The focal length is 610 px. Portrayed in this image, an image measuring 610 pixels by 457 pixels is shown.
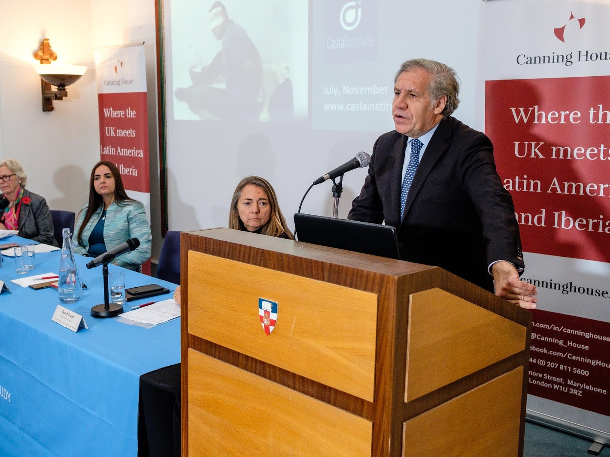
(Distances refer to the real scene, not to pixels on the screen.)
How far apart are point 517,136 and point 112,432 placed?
2332 mm

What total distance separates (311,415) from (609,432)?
2.34 m

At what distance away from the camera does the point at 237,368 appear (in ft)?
4.61

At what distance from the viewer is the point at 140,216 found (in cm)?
396

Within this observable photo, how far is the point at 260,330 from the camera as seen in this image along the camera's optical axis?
52.3 inches

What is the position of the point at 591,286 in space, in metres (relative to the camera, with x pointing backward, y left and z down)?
(-2.95, -1.38, 0.28)

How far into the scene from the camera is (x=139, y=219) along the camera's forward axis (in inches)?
155

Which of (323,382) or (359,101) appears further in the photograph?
(359,101)

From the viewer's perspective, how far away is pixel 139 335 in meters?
2.22

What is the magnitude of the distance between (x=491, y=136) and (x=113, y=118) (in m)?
3.87

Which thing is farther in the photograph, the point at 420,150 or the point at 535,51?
the point at 535,51

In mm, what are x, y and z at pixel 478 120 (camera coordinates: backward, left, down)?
(-3370, -956, -594)

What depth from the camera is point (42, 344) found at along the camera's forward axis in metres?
2.25

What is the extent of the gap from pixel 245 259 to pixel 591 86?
223cm

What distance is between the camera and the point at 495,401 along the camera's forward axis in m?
1.39

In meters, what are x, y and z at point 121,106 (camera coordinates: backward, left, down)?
(-5.68, 1.70, -1.13)

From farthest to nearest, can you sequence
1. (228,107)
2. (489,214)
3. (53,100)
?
1. (53,100)
2. (228,107)
3. (489,214)

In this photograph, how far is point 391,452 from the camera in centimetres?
110

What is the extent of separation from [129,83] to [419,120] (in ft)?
13.2

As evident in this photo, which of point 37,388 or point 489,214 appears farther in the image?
point 37,388

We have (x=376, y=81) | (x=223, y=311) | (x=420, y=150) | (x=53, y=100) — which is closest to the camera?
(x=223, y=311)

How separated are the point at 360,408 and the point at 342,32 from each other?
3.30m

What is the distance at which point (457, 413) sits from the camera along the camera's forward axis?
126 cm
